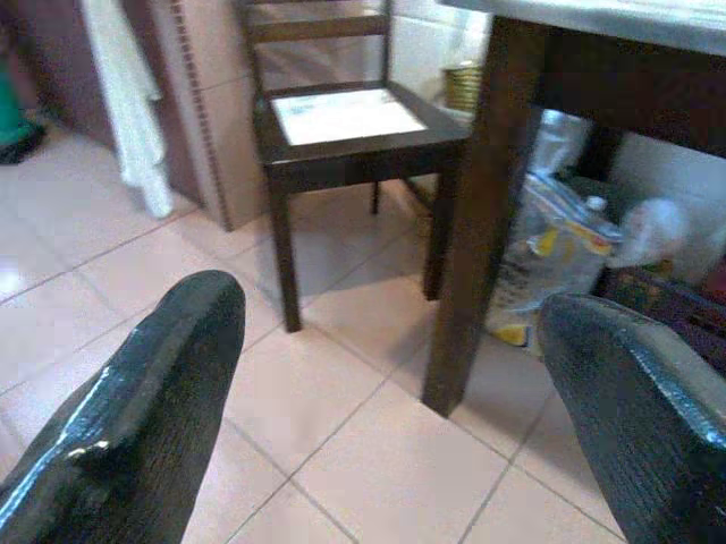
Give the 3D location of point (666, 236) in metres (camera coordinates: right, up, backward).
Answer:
(0.586, 0.061, -0.905)

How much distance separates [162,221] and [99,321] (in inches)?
15.04

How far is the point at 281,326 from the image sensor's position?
1.046 m

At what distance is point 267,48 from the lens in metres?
1.154

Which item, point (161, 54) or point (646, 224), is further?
point (161, 54)

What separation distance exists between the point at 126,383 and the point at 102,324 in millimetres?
1136

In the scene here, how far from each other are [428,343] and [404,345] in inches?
2.10

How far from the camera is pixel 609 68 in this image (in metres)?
0.421

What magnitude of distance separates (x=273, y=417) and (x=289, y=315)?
0.713 ft

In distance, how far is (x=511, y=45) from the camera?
1.494ft

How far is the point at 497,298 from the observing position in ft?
3.263

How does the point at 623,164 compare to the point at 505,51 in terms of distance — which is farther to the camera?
the point at 623,164

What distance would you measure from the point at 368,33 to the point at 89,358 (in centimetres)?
94.7

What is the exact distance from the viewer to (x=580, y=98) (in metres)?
0.453

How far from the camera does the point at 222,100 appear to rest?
1118 mm

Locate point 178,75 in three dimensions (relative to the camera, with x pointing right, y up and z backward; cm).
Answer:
(-43.6, 44.4, -106.5)

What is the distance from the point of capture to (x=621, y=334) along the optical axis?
0.251 feet

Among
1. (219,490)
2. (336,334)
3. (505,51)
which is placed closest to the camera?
(505,51)

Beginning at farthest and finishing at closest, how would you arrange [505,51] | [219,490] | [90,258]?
[90,258]
[219,490]
[505,51]

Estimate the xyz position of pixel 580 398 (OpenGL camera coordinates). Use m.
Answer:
(0.040, -0.025, -0.086)

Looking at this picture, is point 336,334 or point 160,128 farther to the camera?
point 160,128

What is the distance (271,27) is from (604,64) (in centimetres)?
79.9

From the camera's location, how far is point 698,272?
37.55 inches
